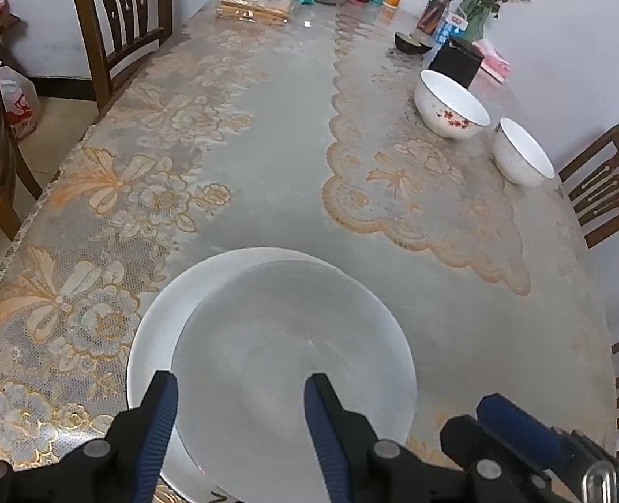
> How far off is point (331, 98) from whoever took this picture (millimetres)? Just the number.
457
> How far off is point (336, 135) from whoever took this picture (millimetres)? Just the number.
411
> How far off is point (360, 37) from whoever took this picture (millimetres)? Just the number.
645
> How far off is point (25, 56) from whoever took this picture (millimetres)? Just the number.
1052
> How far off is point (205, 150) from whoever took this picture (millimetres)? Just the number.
334
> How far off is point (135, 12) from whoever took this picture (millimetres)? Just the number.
786
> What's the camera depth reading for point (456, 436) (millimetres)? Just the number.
122
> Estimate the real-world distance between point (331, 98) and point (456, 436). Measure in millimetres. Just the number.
439
